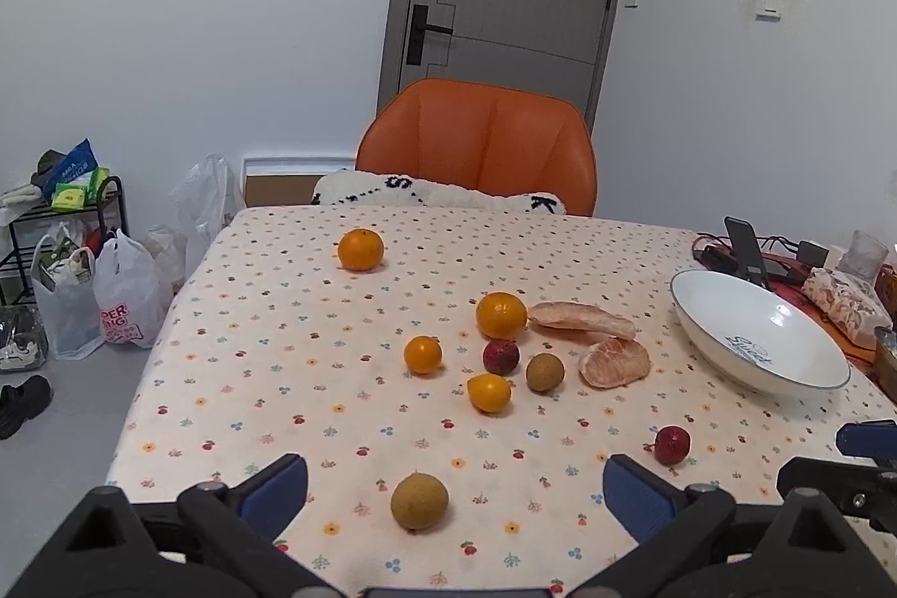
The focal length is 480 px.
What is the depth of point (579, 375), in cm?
34.7
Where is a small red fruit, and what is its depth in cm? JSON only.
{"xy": [672, 445], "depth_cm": 27.0}
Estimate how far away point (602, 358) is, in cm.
33.6
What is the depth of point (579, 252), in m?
0.56
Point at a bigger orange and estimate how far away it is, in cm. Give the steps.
Position in the image: (360, 250)
Edges: (337, 249), (384, 249)
Size in pixels = 384 - 337 = 47 px
Real size ≈ 4.3 cm
Depth = focal length · real size / size in pixels = 480 · 4.3 / 47 = 43.9 cm
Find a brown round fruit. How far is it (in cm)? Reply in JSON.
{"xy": [421, 498], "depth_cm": 21.5}
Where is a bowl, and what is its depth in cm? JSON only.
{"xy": [761, 341], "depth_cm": 42.9}
